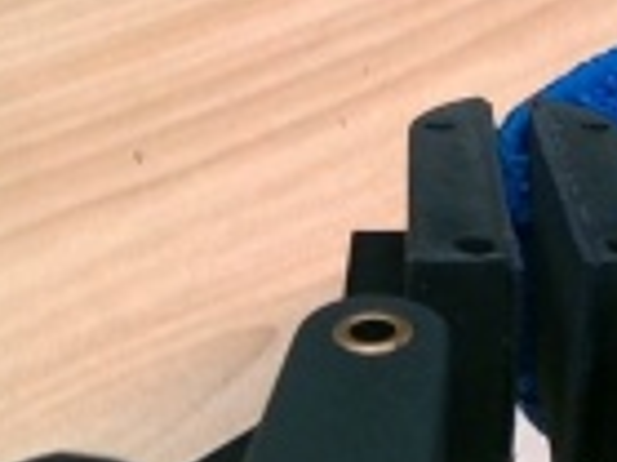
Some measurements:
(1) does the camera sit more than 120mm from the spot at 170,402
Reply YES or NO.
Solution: YES.
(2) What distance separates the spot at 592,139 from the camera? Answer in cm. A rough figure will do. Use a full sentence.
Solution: Along the camera's viewing axis, the spot at 592,139 is 9cm out.
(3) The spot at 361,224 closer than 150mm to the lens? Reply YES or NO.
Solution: NO.
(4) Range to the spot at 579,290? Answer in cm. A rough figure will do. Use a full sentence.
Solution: Seen from the camera, the spot at 579,290 lies at a depth of 8cm.
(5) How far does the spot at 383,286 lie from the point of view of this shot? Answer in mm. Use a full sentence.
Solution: The range from the camera to the spot at 383,286 is 86mm.
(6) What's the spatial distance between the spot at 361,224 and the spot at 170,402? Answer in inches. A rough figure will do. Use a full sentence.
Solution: The direct distance between the spot at 361,224 and the spot at 170,402 works out to 2in.
